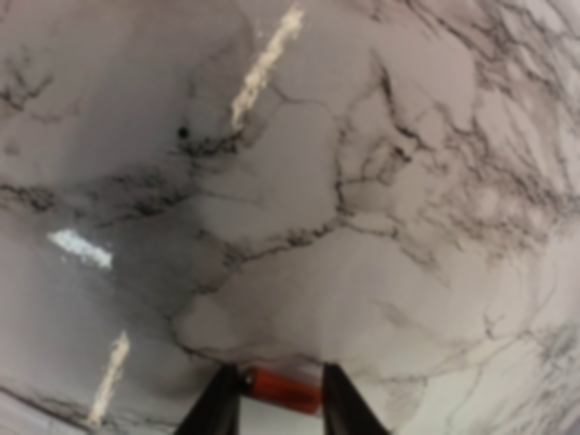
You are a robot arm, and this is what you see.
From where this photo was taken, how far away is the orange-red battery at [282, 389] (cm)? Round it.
10
